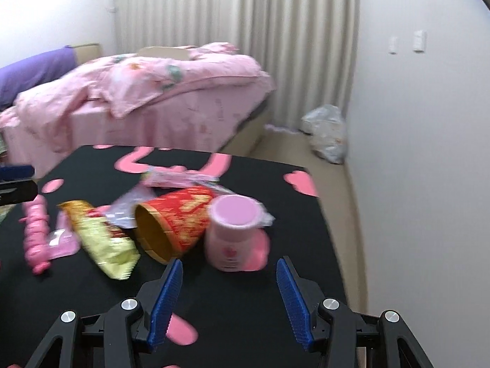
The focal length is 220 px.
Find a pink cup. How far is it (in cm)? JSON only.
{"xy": [234, 232], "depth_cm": 19.2}
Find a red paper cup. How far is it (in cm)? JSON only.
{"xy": [176, 223], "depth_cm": 19.9}
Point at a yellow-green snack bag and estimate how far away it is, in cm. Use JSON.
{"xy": [102, 242], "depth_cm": 19.8}
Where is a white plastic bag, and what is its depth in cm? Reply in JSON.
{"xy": [327, 133], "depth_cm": 149.3}
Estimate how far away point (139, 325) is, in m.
0.067
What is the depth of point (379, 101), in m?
0.881
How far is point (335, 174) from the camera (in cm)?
143.2
